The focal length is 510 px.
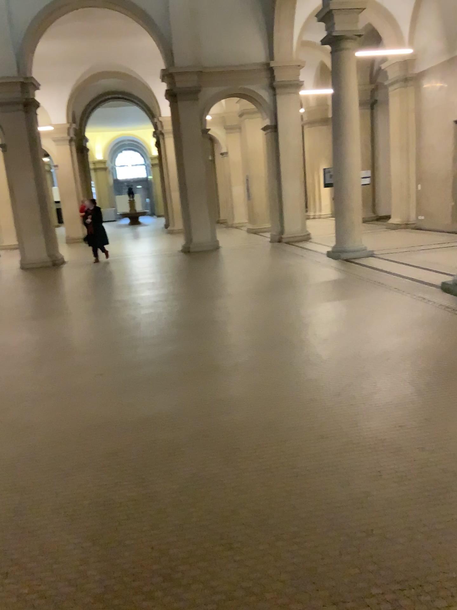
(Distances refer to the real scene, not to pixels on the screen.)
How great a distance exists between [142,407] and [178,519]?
1.45 metres

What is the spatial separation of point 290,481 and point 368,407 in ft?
3.50

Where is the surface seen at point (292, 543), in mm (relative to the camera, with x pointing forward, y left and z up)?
(2238, -288, -1079)

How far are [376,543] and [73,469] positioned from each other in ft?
5.79

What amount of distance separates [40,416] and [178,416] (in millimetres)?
1073

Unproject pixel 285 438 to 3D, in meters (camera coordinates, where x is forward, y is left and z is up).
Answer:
(3.19, -0.37, -0.88)

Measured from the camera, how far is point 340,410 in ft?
11.6

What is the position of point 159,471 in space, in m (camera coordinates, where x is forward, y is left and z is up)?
(2.91, 0.39, -0.99)

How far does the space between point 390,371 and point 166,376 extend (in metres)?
1.88

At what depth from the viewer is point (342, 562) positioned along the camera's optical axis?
210 cm

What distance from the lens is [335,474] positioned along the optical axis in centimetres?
274

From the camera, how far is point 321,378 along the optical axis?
162 inches

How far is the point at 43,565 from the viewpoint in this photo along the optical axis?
2.24 meters

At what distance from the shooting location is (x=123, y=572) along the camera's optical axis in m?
2.15

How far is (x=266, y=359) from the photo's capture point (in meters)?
4.64

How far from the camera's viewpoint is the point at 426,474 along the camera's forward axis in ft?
8.79

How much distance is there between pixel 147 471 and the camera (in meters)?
2.92
